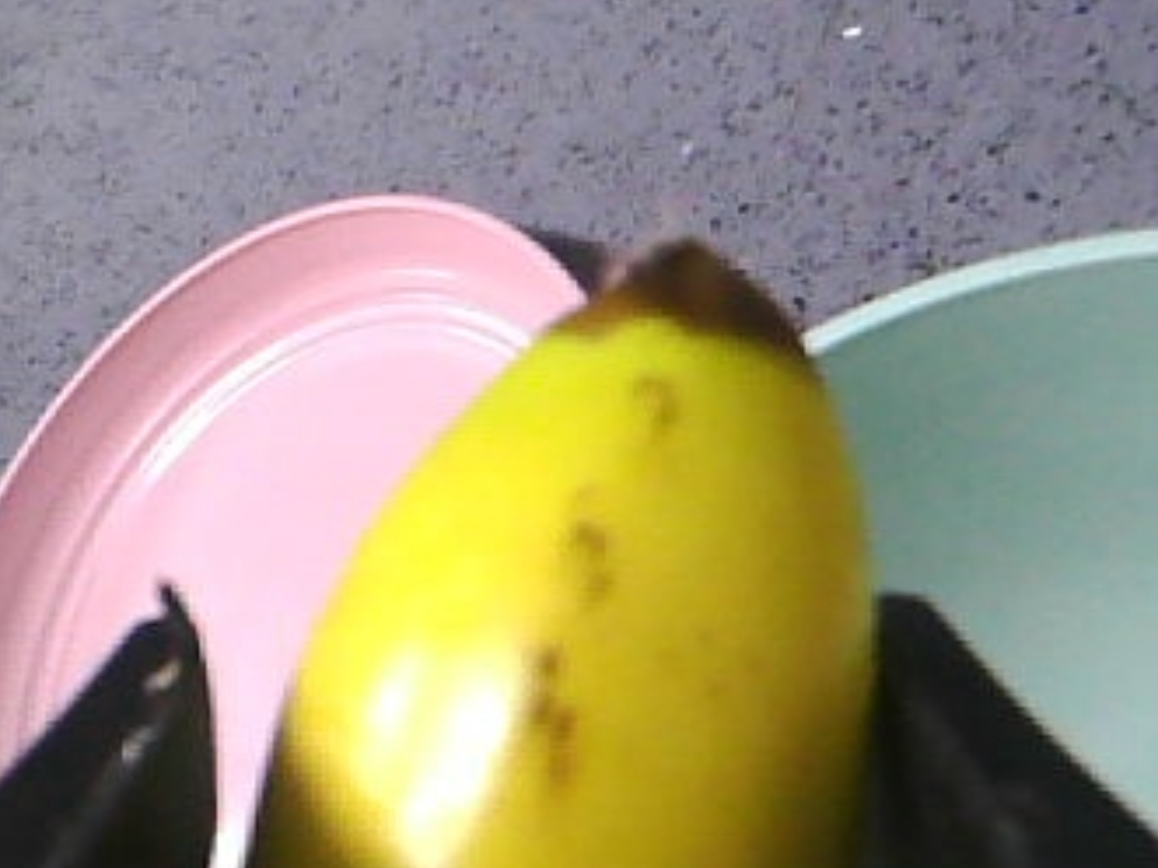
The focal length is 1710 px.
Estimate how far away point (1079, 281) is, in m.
0.199
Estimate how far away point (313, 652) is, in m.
0.103
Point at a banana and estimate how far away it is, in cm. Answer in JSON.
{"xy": [551, 855], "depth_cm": 8.7}
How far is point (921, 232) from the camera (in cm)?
33.8
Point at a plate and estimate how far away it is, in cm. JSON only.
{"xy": [218, 460], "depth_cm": 41.6}
